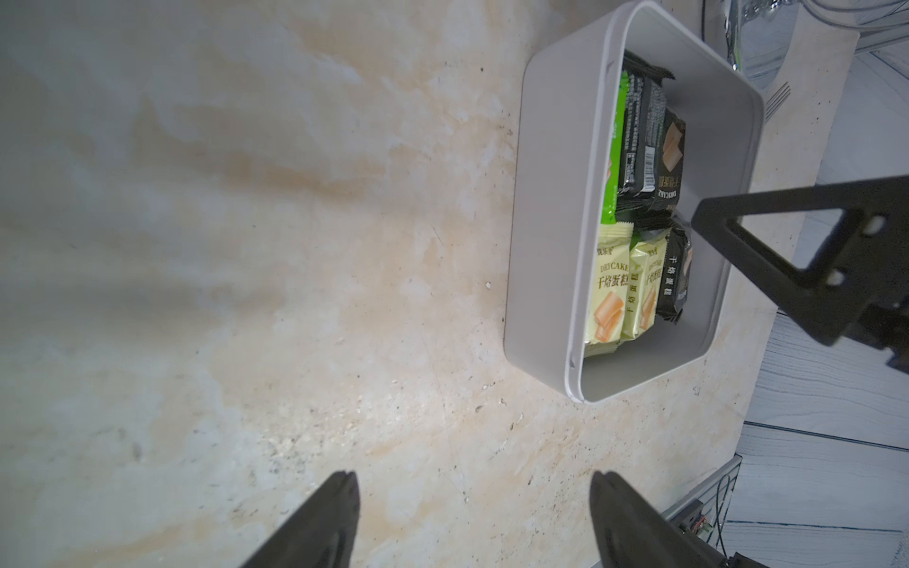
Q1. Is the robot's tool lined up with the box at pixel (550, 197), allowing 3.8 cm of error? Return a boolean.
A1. False

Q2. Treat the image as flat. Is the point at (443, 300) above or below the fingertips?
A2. Above

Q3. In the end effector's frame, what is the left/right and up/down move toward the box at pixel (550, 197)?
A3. Right by 4.7 cm, up by 5.5 cm

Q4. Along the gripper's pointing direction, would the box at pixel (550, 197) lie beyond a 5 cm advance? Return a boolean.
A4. True

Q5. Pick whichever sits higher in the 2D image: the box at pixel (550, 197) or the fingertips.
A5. The box at pixel (550, 197)

